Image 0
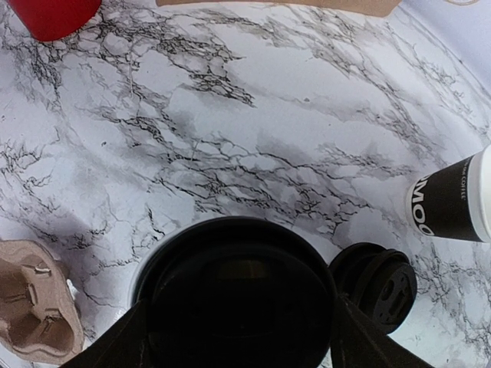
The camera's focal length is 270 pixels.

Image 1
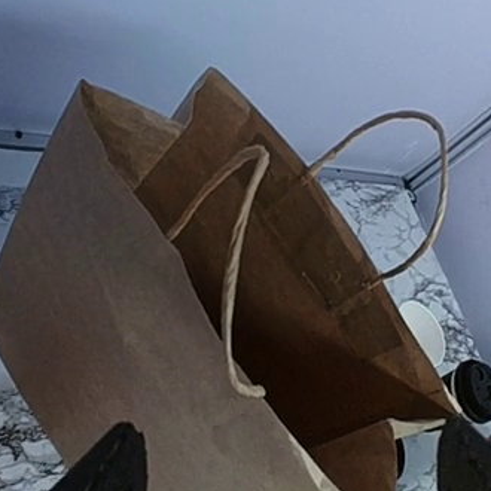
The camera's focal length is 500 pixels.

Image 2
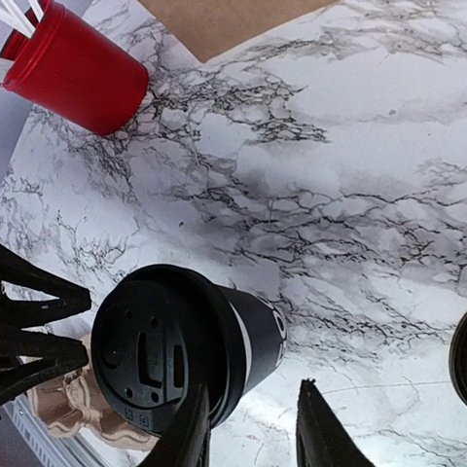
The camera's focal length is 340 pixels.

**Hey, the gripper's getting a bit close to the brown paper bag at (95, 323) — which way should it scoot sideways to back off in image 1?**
right

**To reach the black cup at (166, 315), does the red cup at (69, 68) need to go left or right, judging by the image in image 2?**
right

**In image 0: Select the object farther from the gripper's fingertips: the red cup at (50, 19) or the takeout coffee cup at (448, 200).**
the red cup

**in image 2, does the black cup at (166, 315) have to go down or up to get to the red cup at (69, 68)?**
up

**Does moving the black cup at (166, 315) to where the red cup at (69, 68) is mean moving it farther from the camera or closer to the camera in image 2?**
farther

